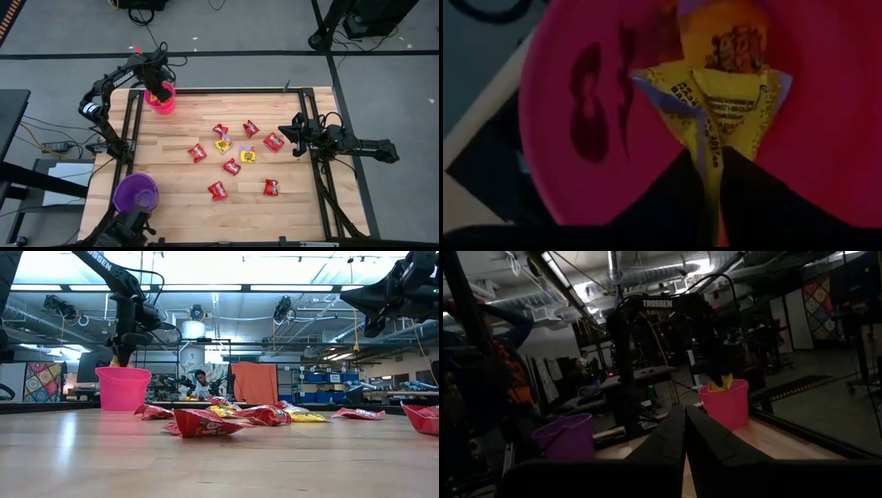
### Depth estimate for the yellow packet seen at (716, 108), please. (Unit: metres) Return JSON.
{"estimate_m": 0.100}

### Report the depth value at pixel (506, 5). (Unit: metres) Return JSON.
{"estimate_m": 1.079}

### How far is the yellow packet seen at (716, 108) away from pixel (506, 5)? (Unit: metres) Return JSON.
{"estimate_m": 1.185}

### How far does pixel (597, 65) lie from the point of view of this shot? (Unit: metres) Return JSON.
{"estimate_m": 0.150}

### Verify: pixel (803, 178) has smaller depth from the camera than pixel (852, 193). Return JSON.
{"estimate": false}

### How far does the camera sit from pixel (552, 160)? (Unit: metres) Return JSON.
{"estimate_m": 0.130}

